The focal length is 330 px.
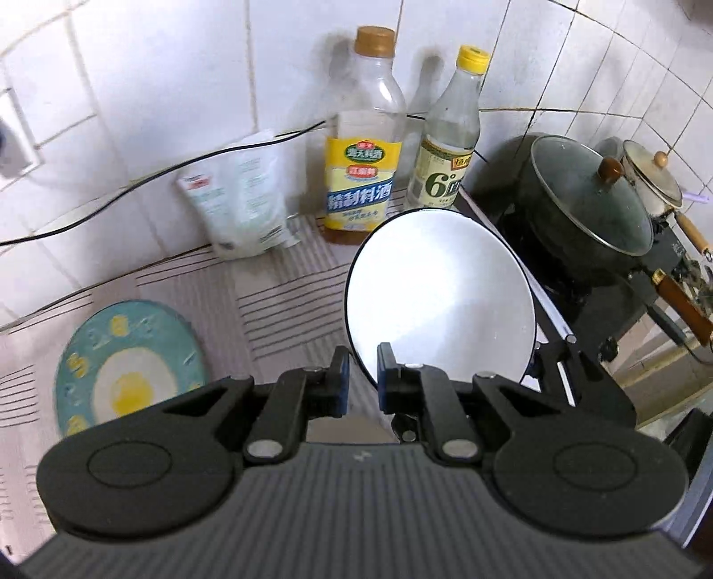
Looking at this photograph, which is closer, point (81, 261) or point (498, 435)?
point (498, 435)

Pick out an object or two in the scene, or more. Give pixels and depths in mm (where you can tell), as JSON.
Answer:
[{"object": "dark pot", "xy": [588, 209], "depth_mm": 389}, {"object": "pale pot", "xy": [651, 178]}, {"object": "yellow-capped bottle", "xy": [448, 147], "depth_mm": 350}, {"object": "yellow-labelled bottle", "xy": [363, 178], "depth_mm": 339}]

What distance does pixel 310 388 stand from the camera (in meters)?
0.097

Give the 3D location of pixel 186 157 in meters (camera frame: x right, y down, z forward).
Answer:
(-0.184, -0.131, 0.296)

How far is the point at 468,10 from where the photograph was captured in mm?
272

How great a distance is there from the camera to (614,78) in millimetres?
459

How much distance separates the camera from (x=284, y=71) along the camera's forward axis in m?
0.272

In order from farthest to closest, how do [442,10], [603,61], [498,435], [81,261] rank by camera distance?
1. [603,61]
2. [81,261]
3. [442,10]
4. [498,435]

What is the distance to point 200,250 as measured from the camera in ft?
1.315

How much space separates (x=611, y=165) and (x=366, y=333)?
46.0 cm

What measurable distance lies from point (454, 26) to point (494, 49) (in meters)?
0.082

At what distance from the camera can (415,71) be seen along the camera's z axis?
0.331 meters

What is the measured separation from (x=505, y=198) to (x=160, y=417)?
0.660 metres

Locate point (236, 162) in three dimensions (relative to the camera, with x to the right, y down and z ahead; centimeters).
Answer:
(-12.8, -12.2, 30.6)

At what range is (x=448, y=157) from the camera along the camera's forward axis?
1.176 ft

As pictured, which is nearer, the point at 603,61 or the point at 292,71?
the point at 292,71

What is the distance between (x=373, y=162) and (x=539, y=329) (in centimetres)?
30.5

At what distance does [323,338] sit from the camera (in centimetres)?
36.7
